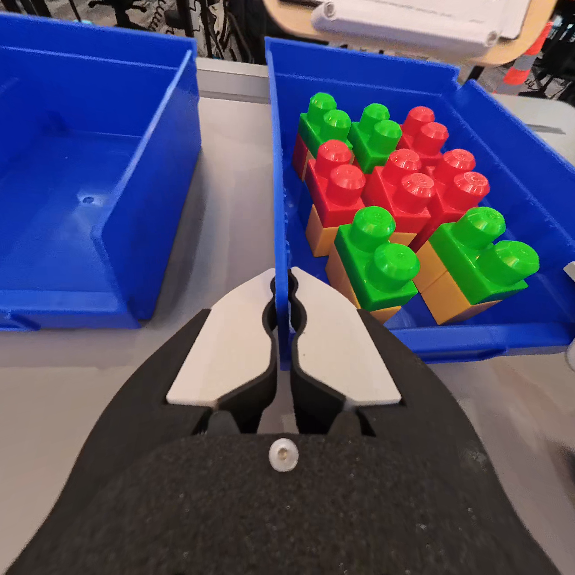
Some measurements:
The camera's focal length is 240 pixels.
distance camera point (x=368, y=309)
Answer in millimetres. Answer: It's about 156mm away.
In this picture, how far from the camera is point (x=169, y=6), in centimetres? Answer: About 211.3cm.
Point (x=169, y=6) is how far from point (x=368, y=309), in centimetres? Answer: Roughly 333.6cm.
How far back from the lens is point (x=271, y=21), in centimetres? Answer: Somewhere near 124.6cm.
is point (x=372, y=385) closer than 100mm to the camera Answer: Yes
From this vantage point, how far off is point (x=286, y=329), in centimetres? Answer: Around 11.7cm.
